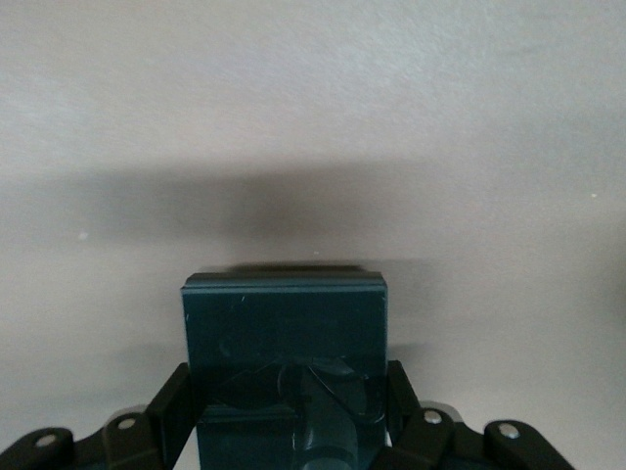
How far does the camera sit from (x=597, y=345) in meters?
0.157

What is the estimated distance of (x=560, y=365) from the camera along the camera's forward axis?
0.160 meters

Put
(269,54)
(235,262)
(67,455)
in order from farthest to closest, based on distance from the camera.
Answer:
1. (235,262)
2. (269,54)
3. (67,455)

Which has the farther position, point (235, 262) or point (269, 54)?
point (235, 262)

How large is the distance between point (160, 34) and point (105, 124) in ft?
0.123

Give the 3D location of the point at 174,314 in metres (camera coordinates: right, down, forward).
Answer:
(-0.058, 0.032, 0.156)

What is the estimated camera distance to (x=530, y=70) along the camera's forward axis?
129 millimetres

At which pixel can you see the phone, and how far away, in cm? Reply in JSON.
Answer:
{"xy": [284, 357], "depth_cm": 13.6}

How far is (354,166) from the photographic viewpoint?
0.139 m

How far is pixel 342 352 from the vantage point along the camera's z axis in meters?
0.135

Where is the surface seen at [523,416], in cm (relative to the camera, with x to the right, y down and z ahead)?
(9.3, 8.0, 16.7)

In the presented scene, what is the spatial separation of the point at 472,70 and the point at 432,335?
0.102 m

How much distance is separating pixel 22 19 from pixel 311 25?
9.7 cm

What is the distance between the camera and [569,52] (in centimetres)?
12.8

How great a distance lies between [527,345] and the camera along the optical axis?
6.21 inches

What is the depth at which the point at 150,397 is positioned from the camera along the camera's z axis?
167mm

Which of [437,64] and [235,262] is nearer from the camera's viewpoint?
[437,64]

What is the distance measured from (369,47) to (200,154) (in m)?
0.070
